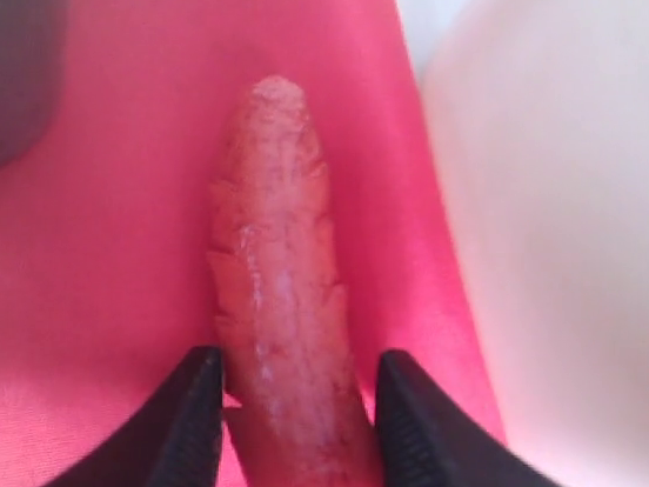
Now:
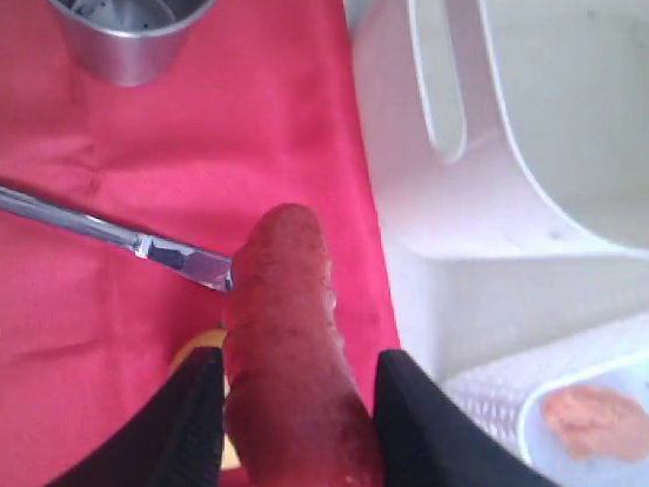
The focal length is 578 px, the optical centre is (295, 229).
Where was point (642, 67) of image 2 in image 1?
out of view
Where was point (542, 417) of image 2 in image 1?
out of view
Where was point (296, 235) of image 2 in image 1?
moved
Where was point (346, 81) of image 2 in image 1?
[429, 174]
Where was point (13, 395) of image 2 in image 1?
out of view
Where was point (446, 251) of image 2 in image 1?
out of view
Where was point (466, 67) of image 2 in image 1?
out of view
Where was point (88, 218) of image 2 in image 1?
out of view
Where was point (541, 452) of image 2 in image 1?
out of view
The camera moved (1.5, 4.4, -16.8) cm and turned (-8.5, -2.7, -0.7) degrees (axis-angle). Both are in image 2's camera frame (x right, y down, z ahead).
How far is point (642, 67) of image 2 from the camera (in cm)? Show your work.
Same point in image 1: out of view, so can't triangulate
Depth by eye ≈ 37.9 cm
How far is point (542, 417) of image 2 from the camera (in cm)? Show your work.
Same point in image 1: out of view, so can't triangulate
Depth by eye ≈ 32.1 cm
